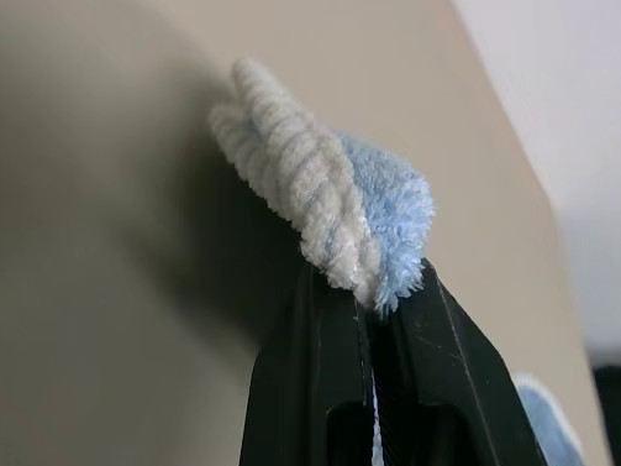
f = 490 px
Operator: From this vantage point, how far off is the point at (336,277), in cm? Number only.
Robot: 7
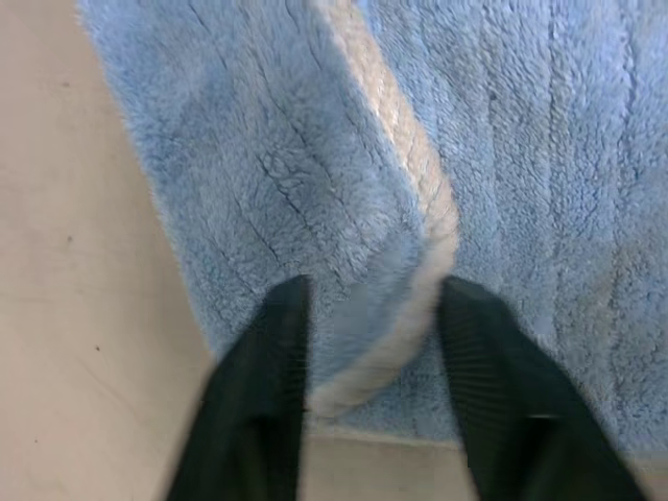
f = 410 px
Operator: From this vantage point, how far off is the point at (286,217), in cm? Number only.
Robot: 11
